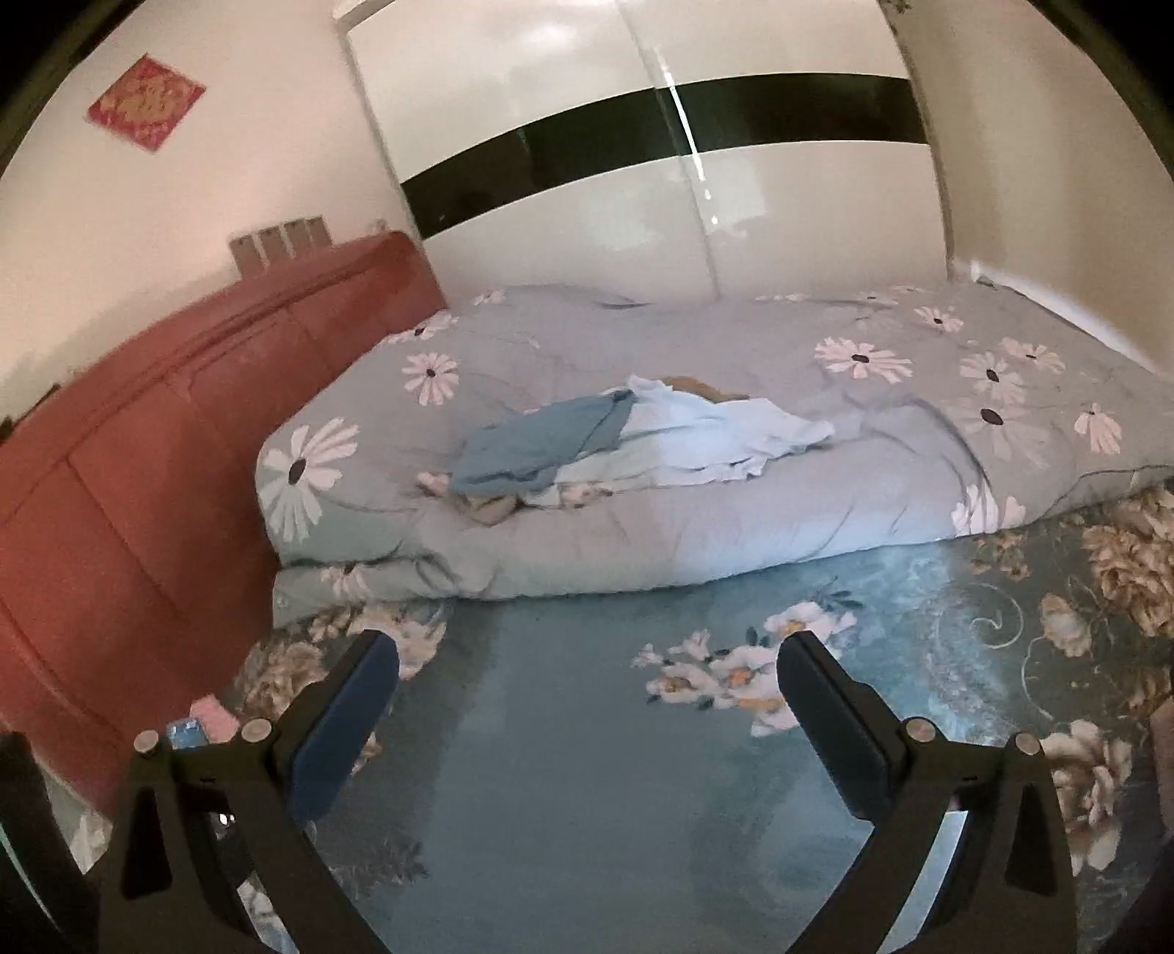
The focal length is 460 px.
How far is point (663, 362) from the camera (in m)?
0.880
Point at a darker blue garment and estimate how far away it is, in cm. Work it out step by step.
Pixel: (515, 455)
Edge pixels: (451, 476), (626, 422)
Size in pixels = sqrt((626 - 451)^2 + (476 - 422)^2) = 183 px
Physical size ≈ 26.2 cm
Distance = focal length * physical size / size in pixels = 460 * 26.2 / 183 = 65.9 cm
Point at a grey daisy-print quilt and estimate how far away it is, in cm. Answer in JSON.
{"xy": [972, 412], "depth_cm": 48.3}
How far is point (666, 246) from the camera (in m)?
1.152
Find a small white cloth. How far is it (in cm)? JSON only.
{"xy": [679, 439], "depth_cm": 62.5}
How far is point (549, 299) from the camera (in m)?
1.127
